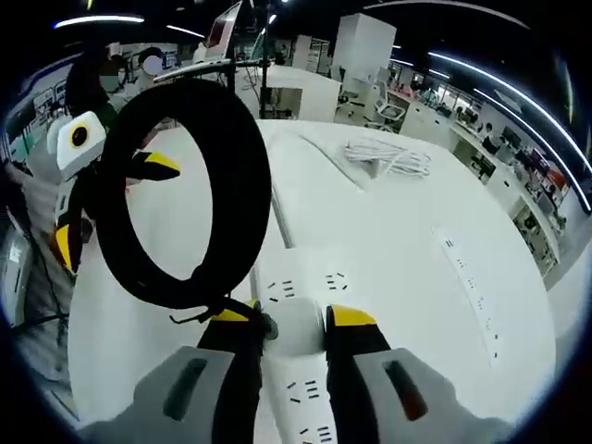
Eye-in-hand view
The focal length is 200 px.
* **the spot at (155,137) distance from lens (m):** 0.41
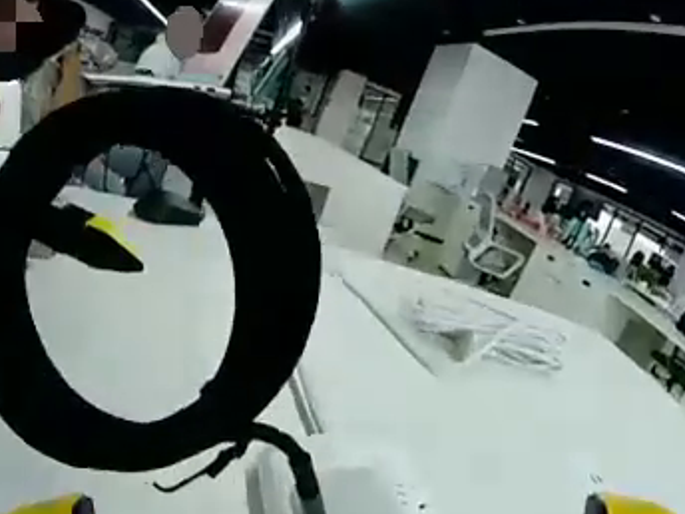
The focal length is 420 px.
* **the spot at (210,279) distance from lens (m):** 0.42
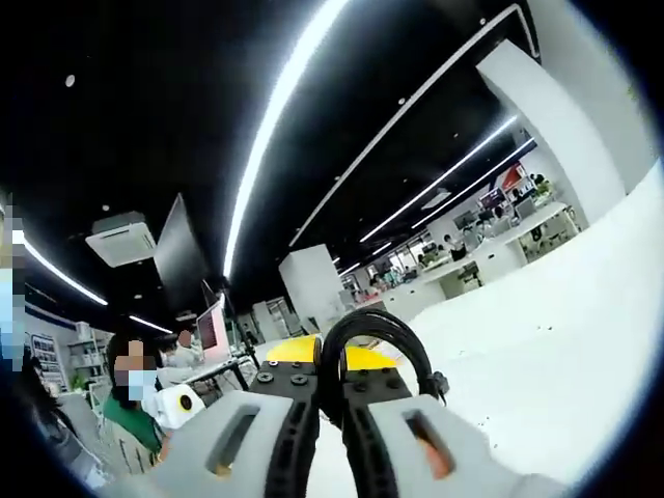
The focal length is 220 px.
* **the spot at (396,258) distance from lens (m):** 4.92
